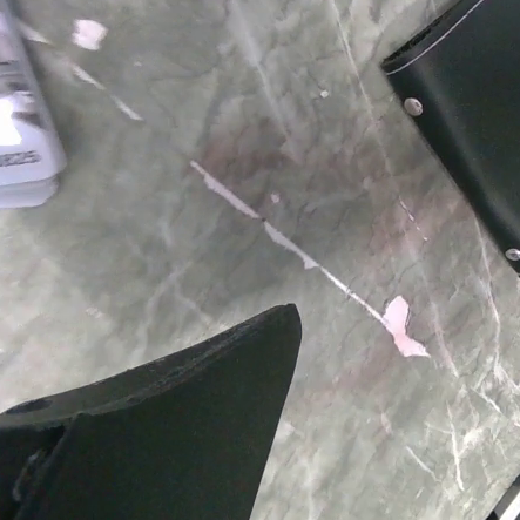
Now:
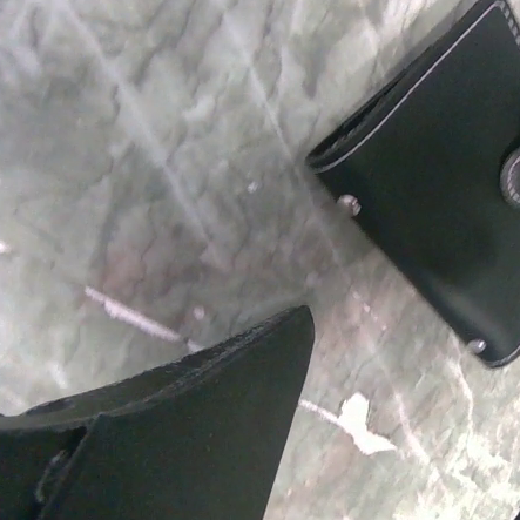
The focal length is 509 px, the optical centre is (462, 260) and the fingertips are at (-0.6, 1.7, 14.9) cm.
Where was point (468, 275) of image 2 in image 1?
[510, 184]
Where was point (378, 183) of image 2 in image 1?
[437, 91]
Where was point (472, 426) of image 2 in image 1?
[499, 349]
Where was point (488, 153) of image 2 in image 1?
out of view
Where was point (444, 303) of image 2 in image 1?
[487, 207]
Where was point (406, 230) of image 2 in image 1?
[458, 136]
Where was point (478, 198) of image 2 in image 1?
out of view
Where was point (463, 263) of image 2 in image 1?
[505, 174]
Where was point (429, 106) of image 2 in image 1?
[482, 28]
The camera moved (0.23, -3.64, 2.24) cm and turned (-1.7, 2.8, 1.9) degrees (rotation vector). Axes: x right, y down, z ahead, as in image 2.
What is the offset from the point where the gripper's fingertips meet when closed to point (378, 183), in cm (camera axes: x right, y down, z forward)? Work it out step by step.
In image 1: (437, 91)
Lens distortion: small
Without the rotation = (437, 91) rotated by (1.7, -2.8, -1.9) degrees = (406, 75)
Shift in y = 75 - 183 = -108 px
Pixels from centre = 75 - 260 = -185 px
Depth = (focal length * move down - pixels from centre * move ahead) / shift = (509 * (-3.64) - (-185) * 2.24) / (-108) = (-1852.76 - (-414.4)) / (-108) = -1438.36 / (-108) = 13.3 cm
Right of the camera = (x - centre x) * depth / focal length = (378 - 462) * 13.3 / 509 = -2.2 cm
Down from the camera = (y - centre y) * depth / focal length = (183 - 260) * 13.3 / 509 = -2.0 cm
From the fingertips = (right, down, depth) - fingertips = (-2.2, -2.0, 13.3) - (-0.6, 1.7, 14.9) = (-1.6, -3.7, -1.6) cm
Is that point where the fingertips would close? no
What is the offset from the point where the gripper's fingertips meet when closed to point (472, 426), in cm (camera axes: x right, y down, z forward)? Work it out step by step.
In image 1: (499, 349)
Lens distortion: small
Without the rotation = (499, 349) rotated by (1.7, -2.8, -1.9) degrees = (477, 332)
Shift in y = 332 - 426 = -94 px
Pixels from centre = 332 - 260 = 72 px
Depth = (focal length * move down - pixels from centre * move ahead) / shift = (509 * (-3.64) - 72 * 2.24) / (-94) = (-1852.76 - 161.28) / (-94) = -2014.04 / (-94) = 21.4 cm
Right of the camera = (x - centre x) * depth / focal length = (472 - 462) * 21.4 / 509 = 0.4 cm
Down from the camera = (y - centre y) * depth / focal length = (426 - 260) * 21.4 / 509 = 7.0 cm
From the fingertips = (right, down, depth) - fingertips = (0.4, 7.0, 21.4) - (-0.6, 1.7, 14.9) = (1.0, 5.3, 6.5) cm
Is that point where the fingertips would close? no
